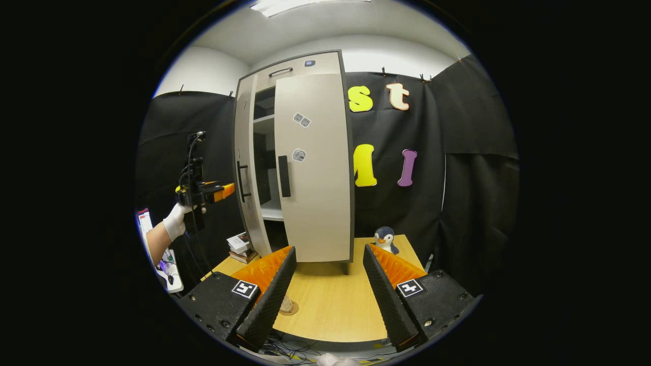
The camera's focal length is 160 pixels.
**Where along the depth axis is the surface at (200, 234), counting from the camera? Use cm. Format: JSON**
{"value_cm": 86.3}

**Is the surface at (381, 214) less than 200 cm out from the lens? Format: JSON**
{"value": true}

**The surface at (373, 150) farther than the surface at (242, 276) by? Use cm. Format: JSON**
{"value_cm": 85.6}

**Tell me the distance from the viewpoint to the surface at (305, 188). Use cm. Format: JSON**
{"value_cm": 47.6}

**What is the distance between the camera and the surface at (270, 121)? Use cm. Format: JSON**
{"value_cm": 53.8}

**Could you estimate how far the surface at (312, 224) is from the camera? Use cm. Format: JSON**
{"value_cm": 51.5}

